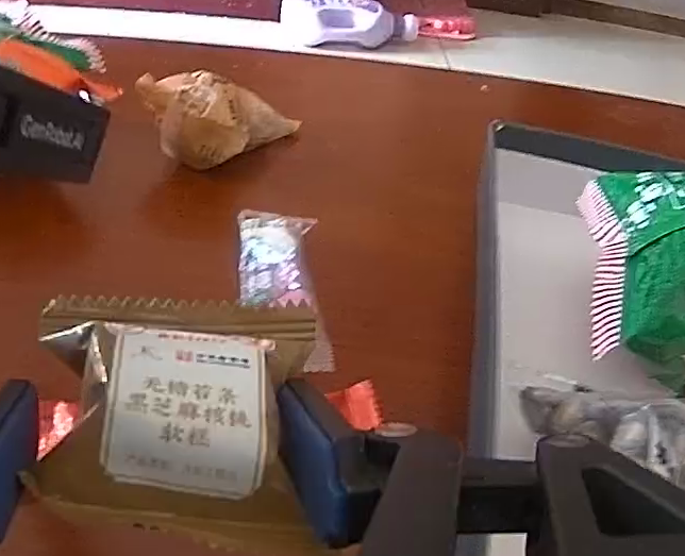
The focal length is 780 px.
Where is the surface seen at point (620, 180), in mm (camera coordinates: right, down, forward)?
(117, -38, 314)

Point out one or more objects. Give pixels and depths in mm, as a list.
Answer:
- gold packet (177,420): 114 mm
- grey tray (543,291): 338 mm

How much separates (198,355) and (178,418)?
0.036 feet

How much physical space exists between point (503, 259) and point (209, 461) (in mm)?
259

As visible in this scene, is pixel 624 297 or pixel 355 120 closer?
pixel 624 297

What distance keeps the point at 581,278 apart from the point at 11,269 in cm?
24.9

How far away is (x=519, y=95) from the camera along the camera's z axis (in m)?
0.525

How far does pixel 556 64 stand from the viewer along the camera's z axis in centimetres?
196.0

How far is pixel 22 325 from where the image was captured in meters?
0.282

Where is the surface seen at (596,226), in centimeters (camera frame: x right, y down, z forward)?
(10.2, -1.8, 30.3)

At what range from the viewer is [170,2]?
1880 mm

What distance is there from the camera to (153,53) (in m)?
0.510

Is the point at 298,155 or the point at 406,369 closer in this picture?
the point at 406,369

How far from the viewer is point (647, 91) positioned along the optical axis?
191.0 centimetres

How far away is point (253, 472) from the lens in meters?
0.113

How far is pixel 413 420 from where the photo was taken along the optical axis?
273 mm

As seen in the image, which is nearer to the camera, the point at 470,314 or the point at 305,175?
the point at 470,314

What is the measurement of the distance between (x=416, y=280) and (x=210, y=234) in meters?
0.093
